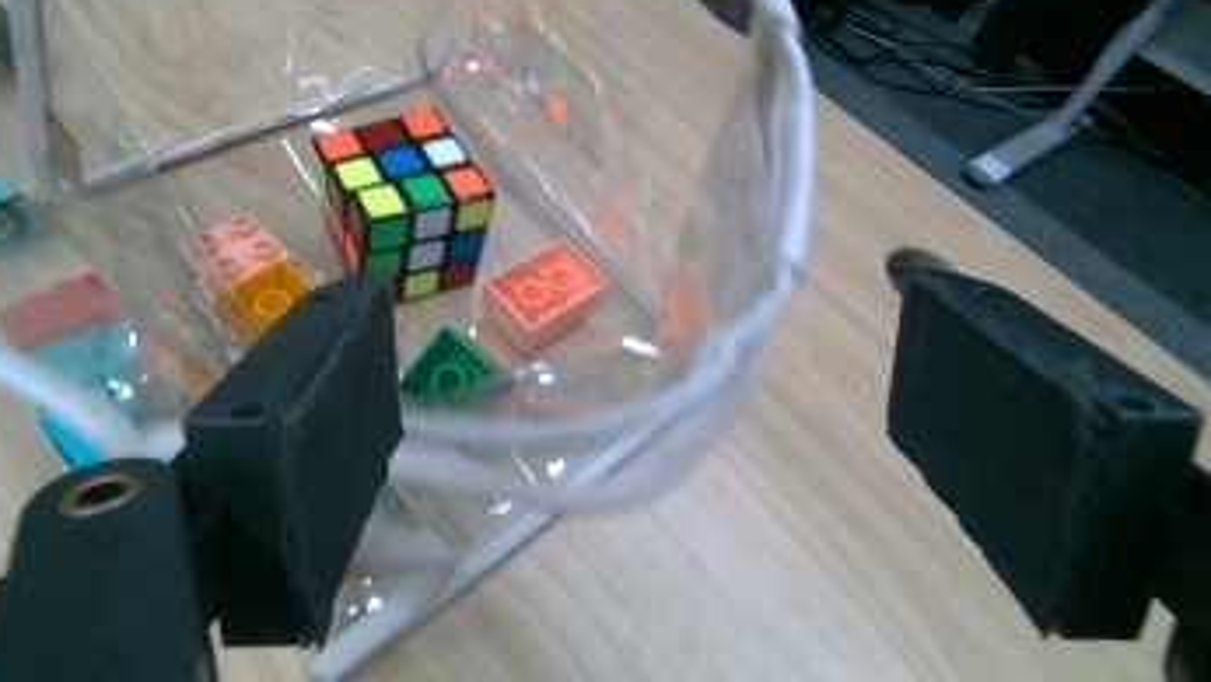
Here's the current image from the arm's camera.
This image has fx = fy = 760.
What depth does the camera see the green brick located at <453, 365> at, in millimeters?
295
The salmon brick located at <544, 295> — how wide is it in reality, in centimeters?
3.7
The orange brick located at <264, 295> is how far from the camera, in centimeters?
29.7
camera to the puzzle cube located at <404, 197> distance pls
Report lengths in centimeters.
29.7
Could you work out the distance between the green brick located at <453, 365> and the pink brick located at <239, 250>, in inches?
4.0
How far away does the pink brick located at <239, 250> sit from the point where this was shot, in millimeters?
309
